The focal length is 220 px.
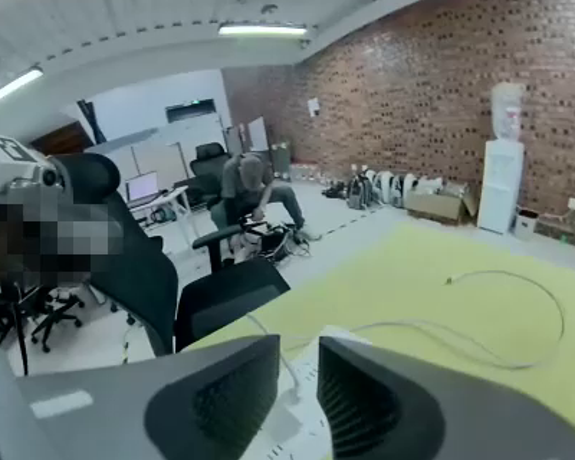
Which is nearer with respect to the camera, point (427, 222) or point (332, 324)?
point (332, 324)

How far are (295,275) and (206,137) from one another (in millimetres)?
3656

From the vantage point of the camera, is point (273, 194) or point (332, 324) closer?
point (332, 324)

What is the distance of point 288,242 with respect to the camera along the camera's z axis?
6.621 feet

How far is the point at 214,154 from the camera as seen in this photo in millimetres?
2204

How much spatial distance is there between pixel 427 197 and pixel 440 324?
2.16m

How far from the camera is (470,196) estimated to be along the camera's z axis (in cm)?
176.1

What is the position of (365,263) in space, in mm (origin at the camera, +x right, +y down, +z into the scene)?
(163, 71, 433)

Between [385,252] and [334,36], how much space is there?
149.53 inches

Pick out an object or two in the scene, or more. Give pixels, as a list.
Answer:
- strip (292, 442)

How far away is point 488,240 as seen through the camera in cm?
148.5

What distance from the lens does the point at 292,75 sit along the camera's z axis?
389.1 cm

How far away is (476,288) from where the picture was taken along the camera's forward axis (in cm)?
28.7

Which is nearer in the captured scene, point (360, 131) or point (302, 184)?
point (360, 131)

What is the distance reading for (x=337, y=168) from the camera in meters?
3.81

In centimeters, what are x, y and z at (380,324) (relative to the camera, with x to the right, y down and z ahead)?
(13.6, 14.0, 28.9)

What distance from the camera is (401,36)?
184.6cm

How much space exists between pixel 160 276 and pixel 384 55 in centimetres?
325.1
